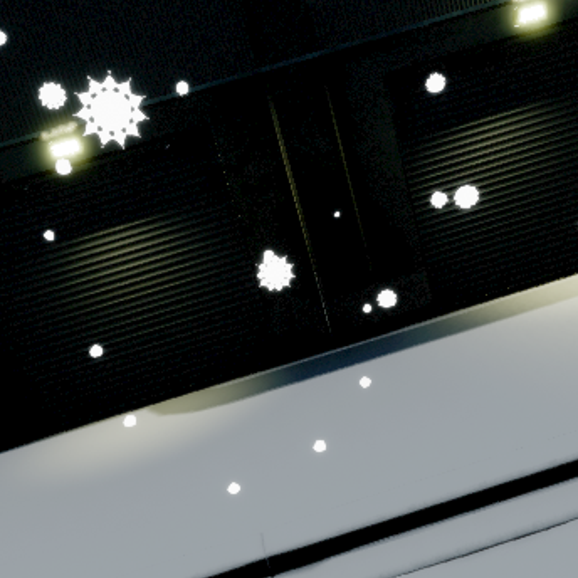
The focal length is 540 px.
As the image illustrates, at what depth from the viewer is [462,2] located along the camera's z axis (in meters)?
9.59

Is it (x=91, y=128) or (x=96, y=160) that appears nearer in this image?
(x=91, y=128)

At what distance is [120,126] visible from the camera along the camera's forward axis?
159 centimetres

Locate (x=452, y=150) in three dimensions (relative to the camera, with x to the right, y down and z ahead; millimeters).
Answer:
(2971, -2487, 10218)

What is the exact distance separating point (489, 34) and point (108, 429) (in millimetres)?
9353

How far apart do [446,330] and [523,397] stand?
3.15 m

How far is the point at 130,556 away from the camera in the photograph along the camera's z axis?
16.0ft

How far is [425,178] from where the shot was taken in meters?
10.2

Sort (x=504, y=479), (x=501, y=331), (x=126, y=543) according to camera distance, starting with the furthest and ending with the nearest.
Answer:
(x=501, y=331)
(x=126, y=543)
(x=504, y=479)

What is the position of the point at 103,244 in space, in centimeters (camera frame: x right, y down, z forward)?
(-333, -76, 953)

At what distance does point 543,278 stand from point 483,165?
2516 millimetres

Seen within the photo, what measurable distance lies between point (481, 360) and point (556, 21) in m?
6.39

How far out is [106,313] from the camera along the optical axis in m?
9.68

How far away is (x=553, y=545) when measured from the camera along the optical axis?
4060 mm

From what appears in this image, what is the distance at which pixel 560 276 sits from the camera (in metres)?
10.8

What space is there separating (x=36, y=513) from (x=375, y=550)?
437 centimetres

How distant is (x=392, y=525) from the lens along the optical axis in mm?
4498

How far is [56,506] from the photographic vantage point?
6.38m

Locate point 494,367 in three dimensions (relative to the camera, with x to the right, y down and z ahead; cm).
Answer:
(265, 104, 704)

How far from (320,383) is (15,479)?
15.7ft

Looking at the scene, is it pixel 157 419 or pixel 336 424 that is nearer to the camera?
pixel 336 424

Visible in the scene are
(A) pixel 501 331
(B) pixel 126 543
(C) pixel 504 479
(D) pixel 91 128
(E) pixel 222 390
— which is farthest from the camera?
(E) pixel 222 390

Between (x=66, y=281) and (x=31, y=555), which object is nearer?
(x=31, y=555)
